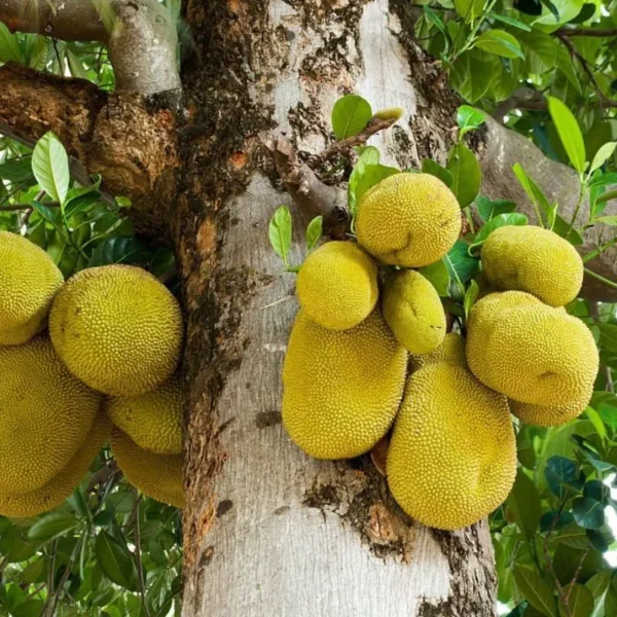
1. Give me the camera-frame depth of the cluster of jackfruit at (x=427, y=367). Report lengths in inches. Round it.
I'd estimate 97 in.
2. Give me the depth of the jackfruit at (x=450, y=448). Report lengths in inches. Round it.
I'd estimate 91 in.
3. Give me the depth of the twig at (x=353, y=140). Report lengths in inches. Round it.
I'd estimate 102 in.
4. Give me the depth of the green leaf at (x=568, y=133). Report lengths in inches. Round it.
I'd estimate 110 in.
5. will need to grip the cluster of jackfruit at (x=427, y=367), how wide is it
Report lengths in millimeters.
Roughly 648 mm.
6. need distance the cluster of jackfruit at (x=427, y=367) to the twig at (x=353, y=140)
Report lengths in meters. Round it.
About 0.49 m.
